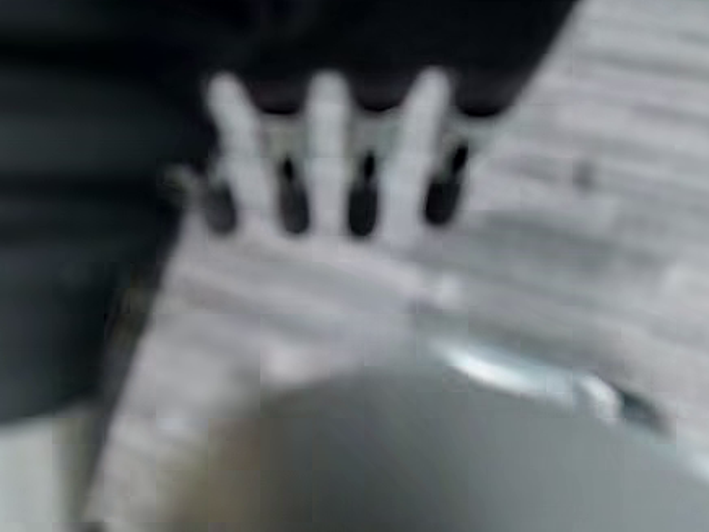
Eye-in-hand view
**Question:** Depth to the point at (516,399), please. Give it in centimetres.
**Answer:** about 15.1 cm

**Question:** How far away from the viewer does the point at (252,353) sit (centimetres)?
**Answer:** about 64.8 cm

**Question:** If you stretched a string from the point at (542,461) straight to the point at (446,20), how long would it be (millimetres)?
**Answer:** about 106 mm

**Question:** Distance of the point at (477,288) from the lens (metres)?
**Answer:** about 0.593 m

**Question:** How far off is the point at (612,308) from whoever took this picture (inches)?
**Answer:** about 21.8 in

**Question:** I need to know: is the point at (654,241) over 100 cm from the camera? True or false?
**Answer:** false

